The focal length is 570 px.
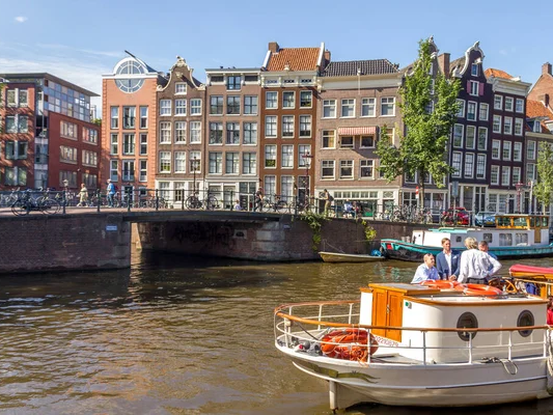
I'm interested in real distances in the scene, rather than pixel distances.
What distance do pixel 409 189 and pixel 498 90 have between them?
13593 mm

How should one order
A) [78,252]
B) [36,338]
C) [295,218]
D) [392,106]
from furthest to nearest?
[392,106] > [295,218] > [78,252] > [36,338]

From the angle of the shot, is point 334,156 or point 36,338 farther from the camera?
point 334,156

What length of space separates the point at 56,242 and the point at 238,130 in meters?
22.5

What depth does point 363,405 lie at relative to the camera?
933cm

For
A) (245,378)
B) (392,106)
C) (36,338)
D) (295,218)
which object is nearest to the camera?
(245,378)

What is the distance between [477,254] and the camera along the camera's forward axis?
34.8ft

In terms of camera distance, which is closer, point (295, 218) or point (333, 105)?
point (295, 218)

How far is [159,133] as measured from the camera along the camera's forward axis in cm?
4619

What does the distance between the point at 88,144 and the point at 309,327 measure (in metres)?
49.4

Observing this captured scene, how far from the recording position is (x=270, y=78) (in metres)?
44.4

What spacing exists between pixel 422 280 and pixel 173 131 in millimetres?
37358

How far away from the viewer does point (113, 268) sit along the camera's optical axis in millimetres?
26303

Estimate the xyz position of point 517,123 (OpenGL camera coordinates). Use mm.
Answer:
(21165, 7344, -50043)

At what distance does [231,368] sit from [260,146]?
3423cm

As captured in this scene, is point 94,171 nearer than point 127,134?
No

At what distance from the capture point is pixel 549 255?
1367 inches

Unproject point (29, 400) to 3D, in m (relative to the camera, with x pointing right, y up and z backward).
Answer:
(-4.08, -3.20, -9.56)

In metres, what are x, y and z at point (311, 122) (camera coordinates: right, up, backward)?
(2.73, 6.54, -44.30)

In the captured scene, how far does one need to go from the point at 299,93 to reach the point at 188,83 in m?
8.89

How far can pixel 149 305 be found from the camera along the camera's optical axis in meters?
18.0

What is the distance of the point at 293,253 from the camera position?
1259 inches

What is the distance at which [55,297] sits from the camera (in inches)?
751
